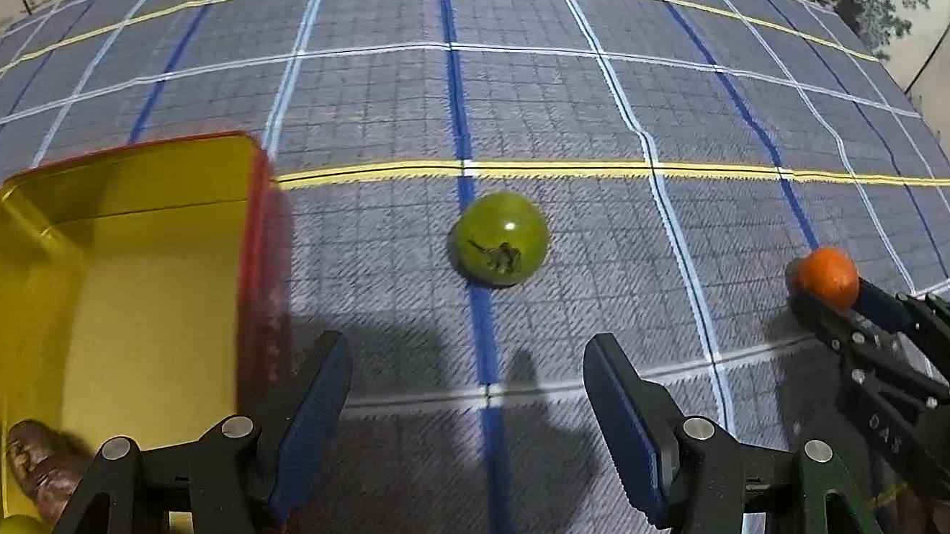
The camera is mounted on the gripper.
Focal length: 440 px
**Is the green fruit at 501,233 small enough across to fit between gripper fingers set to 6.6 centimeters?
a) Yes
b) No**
a) Yes

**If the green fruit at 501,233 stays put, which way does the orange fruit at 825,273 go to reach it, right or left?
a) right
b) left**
b) left

